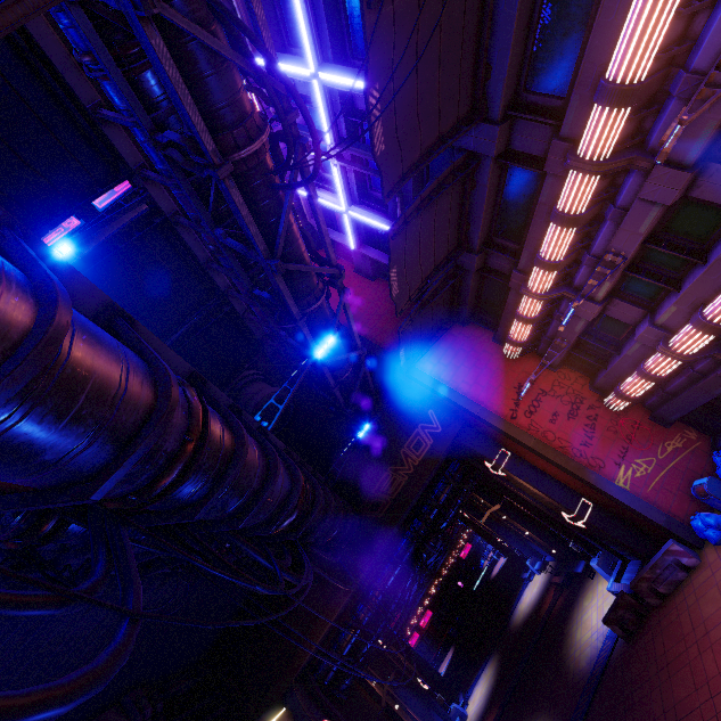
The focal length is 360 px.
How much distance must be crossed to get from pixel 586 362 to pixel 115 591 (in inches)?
728

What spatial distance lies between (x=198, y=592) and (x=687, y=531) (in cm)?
1722

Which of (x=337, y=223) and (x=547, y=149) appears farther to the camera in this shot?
(x=337, y=223)

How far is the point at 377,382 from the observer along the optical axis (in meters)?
20.6

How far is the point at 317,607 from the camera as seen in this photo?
15.5 m

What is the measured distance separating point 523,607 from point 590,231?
28.2m

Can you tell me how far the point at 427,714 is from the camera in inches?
977

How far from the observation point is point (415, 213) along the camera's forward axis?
35.6ft

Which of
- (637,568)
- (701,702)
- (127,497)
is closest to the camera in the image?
(127,497)

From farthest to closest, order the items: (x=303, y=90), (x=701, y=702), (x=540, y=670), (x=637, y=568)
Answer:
(x=540, y=670) > (x=637, y=568) > (x=303, y=90) > (x=701, y=702)

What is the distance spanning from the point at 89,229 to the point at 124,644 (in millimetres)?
10644

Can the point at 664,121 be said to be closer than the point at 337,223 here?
Yes

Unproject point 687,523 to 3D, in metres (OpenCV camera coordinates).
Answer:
(12.05, 6.00, 13.43)

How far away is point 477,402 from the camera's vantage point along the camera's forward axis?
55.2 ft

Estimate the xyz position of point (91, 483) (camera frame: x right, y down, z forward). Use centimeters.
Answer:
(-278, 127, 377)

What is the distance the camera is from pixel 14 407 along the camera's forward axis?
9.45ft

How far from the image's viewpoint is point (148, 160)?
32.5 ft

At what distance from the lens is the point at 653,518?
13.5 meters

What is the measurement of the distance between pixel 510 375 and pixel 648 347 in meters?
5.48

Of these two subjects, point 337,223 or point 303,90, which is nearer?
point 303,90

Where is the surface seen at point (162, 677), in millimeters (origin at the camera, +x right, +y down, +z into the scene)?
(-7013, 11195, 12920)

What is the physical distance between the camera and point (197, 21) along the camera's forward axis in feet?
18.3

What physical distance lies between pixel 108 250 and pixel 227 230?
3.56 m
